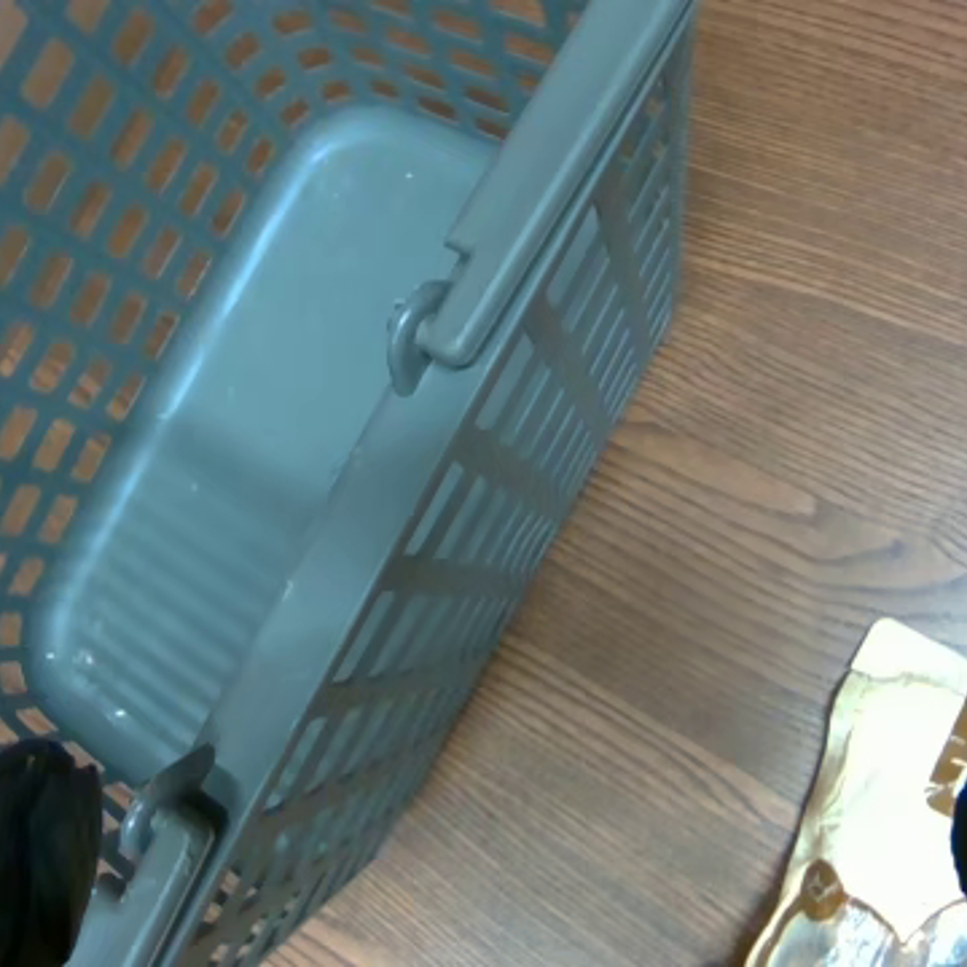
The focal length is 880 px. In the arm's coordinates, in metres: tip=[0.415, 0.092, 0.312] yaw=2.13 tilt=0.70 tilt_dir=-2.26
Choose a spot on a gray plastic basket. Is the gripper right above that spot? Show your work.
Gray plastic basket: pixel (157, 299)
Going straight down, the gripper lands at: (681, 697)
Gap right in the picture ≈ -0.250 m
Gap up in the picture ≈ 0.192 m
Picture right, in the arm's axes = (cos(yaw), sin(yaw)) = (cos(2.13), sin(2.13)) = (-0.531, 0.848)
Picture up, in the arm's axes = (-sin(yaw), cos(yaw)) = (-0.848, -0.531)
Move = gap right × picture right + gap up × picture up = -0.250 × (-0.531, 0.848) + 0.192 × (-0.848, -0.531) = (-0.030, -0.314) m
New position = tip + move = (0.415, 0.092) + (-0.030, -0.314) = (0.385, -0.222) m
Length of the move = √((-0.030)² + (-0.314)²) = 0.315 m
Lined up (within 0.02 m)? 0.315 ≥ 0.02, so no
